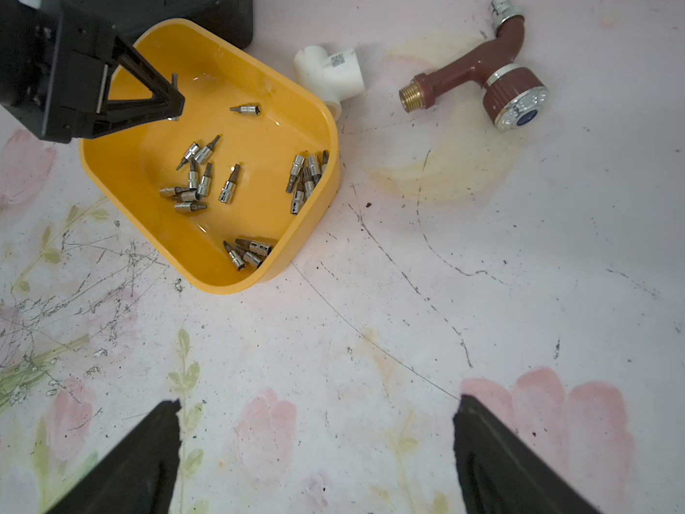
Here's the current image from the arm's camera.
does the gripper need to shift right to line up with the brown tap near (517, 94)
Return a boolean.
true
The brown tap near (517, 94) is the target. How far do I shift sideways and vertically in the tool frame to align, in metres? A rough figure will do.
The sideways and vertical offset from the gripper's axis to the brown tap near (517, 94) is 0.14 m right and 0.06 m up.
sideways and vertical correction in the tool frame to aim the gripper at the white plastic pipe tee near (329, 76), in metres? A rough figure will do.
The gripper should go 0.01 m right and 0.07 m up.
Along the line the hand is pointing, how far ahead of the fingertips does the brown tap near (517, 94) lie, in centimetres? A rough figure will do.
Something like 19 cm.
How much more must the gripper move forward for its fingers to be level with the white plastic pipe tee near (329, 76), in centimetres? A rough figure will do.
Something like 25 cm.
